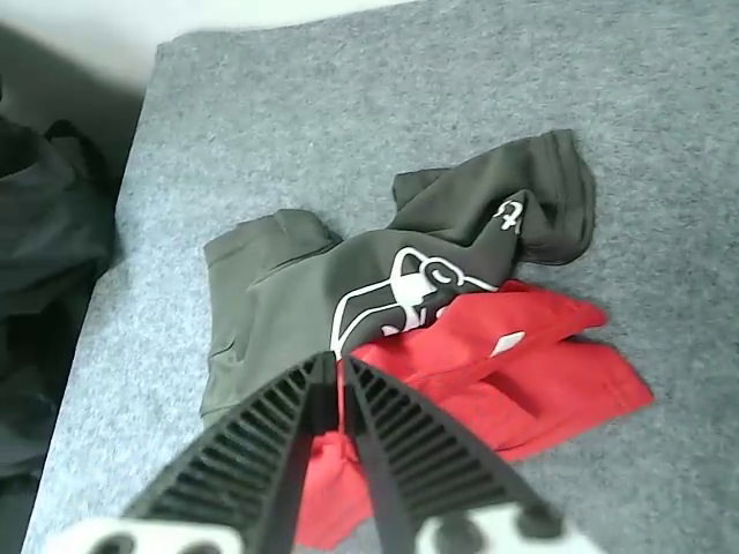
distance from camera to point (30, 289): 43.5 cm
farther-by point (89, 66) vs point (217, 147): 12.3 cm
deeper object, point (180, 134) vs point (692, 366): point (180, 134)
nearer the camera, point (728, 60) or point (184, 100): point (728, 60)
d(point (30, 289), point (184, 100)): 22.0 cm
